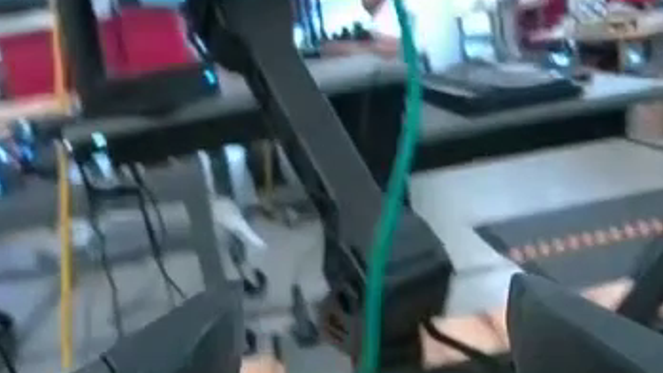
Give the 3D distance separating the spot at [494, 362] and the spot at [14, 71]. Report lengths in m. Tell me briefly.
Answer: About 1.72 m.
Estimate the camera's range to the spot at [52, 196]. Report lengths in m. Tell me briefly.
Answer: I'd say 1.97 m.
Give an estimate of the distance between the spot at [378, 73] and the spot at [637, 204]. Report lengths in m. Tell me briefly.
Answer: roughly 2.56 m
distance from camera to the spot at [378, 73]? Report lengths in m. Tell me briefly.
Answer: That's 0.77 m.
